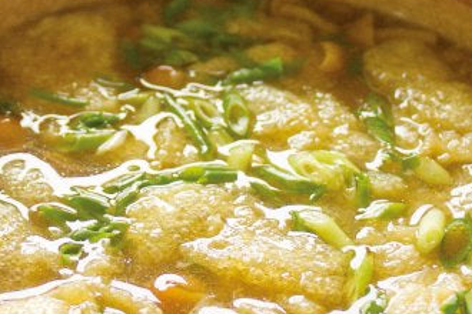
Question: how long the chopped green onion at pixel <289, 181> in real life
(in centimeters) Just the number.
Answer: 2.0

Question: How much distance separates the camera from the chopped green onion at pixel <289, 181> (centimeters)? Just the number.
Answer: 45.6

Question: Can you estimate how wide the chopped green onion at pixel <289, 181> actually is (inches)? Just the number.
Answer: 0.2

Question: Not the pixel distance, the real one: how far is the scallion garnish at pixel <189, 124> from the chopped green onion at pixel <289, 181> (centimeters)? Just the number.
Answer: 3.7

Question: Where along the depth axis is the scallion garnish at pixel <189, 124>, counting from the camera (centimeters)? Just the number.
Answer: 47.6

